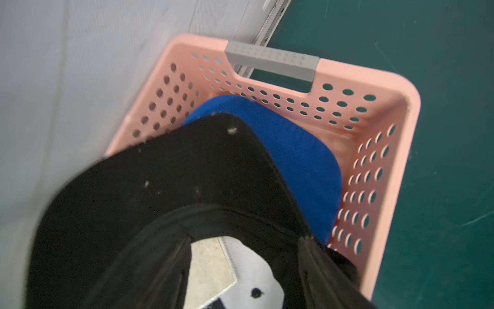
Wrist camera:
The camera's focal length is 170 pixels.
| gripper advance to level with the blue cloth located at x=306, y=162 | 0.09 meters. |
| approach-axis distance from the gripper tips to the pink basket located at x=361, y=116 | 0.08 meters. |
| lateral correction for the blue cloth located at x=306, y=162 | Right. |
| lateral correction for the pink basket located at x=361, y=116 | Right. |
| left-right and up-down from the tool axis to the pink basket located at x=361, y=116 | 0.10 meters to the right, 0.05 meters up. |
